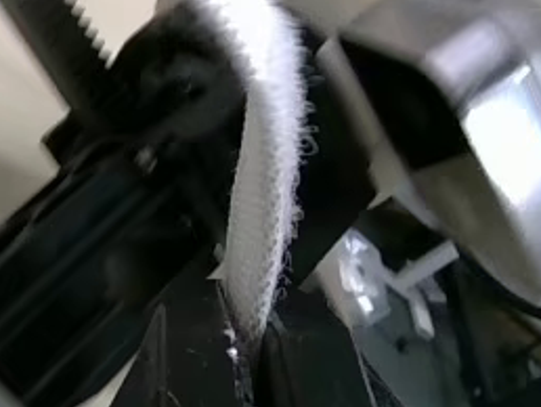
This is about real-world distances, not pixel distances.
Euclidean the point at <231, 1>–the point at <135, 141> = 2.9 in
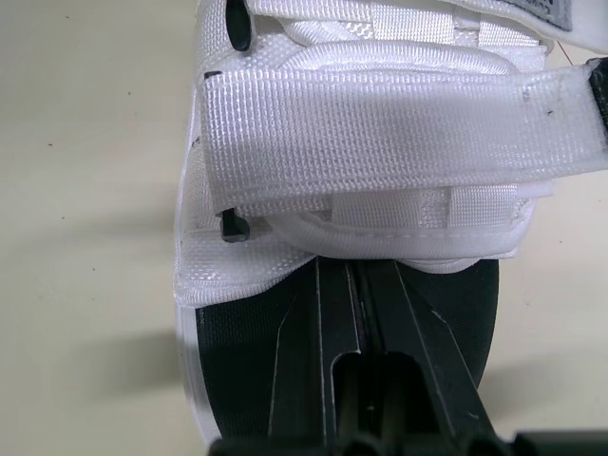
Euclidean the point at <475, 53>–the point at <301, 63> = 1.6 in
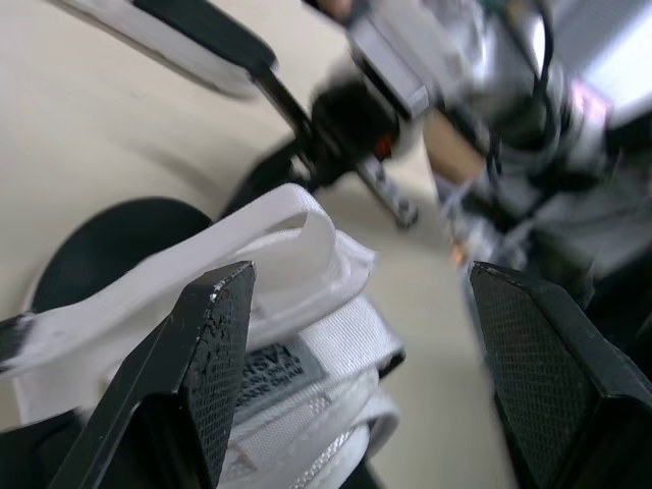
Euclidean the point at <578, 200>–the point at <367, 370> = 13.2 in
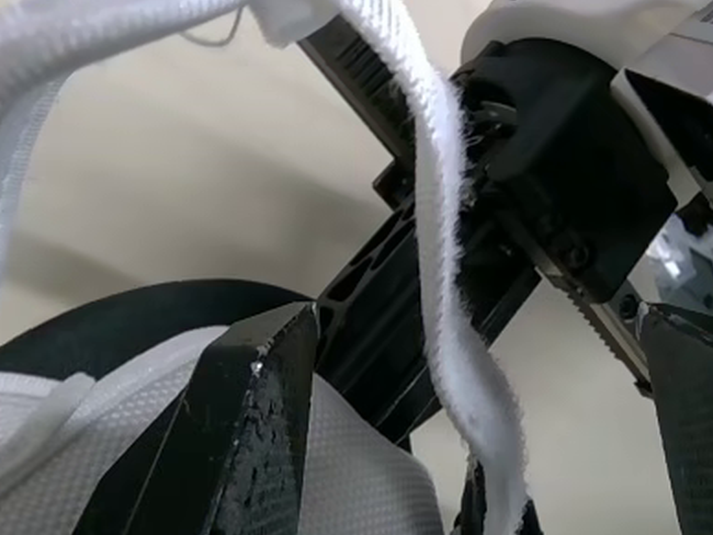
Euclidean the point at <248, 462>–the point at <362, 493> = 1.9 in
